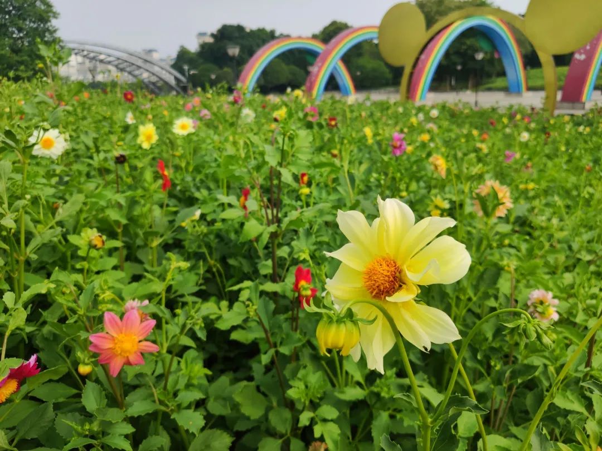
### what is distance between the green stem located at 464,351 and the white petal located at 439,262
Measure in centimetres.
roughly 5.7 cm

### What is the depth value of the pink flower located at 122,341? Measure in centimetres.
roughly 50.9 cm

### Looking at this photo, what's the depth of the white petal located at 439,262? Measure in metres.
roughly 0.372 m

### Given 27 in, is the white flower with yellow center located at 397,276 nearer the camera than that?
yep

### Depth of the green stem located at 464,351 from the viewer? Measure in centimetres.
roughly 35.8 cm

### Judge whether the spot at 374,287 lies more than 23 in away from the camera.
nope

